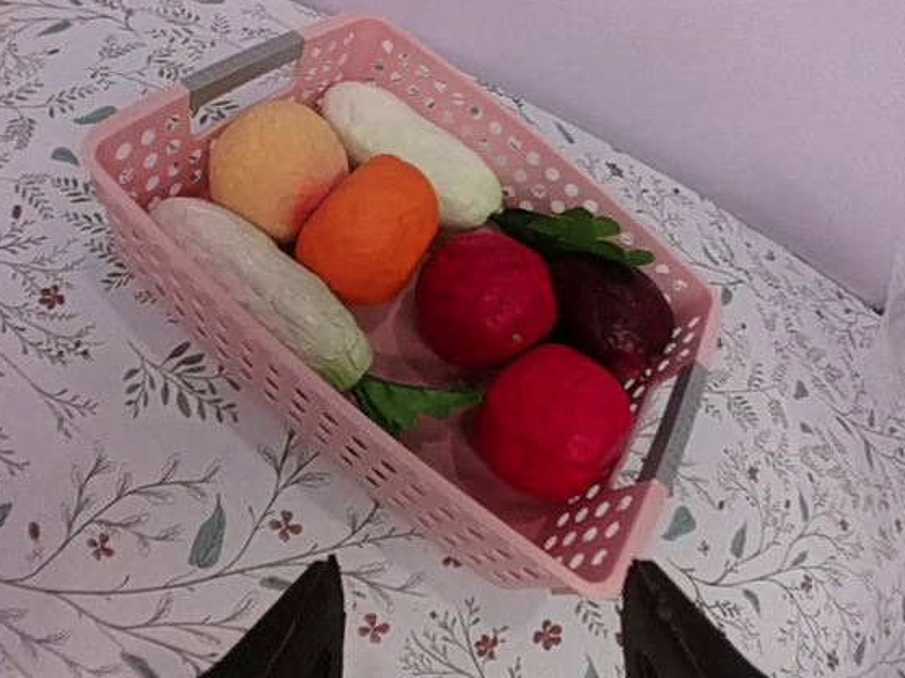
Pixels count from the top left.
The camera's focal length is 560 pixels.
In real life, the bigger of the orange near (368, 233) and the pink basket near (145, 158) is the pink basket.
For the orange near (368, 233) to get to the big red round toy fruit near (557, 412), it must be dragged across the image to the right.
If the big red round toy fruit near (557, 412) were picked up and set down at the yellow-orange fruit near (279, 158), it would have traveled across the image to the left.
